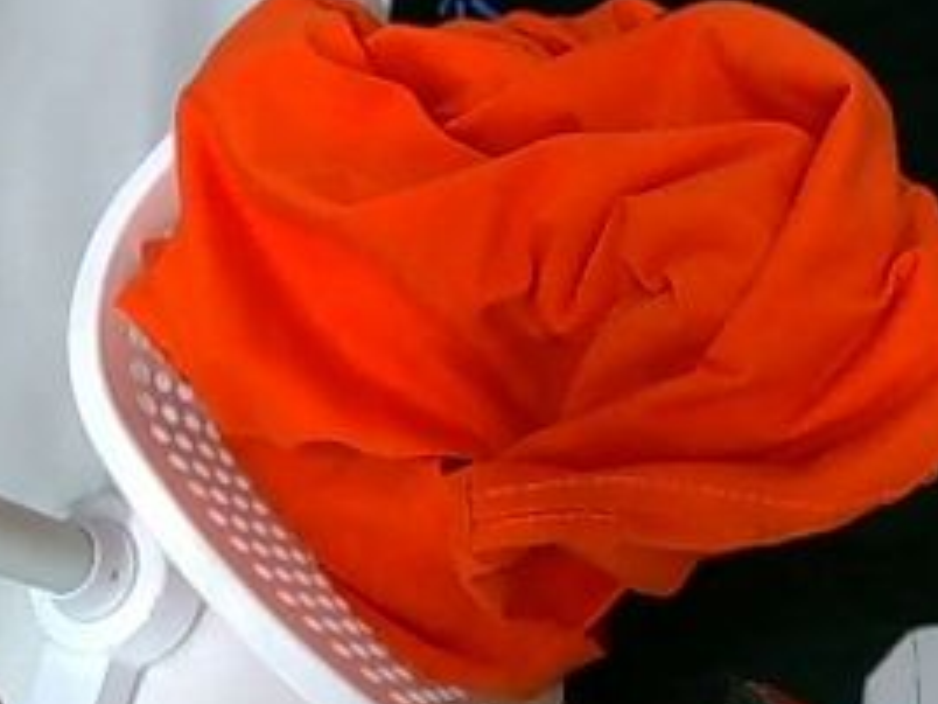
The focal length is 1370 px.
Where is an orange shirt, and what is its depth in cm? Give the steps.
Position in the image: (558, 313)
Edge pixels: (229, 437), (877, 89)
Size in pixels = √((877 - 229)² + (437 - 89)²) = 736 px
Real size ≈ 19.6 cm
Depth = focal length × real size / size in pixels = 1370 × 19.6 / 736 = 36.5 cm
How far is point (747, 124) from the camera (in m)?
0.325
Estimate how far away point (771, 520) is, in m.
0.309
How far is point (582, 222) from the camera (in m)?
0.334
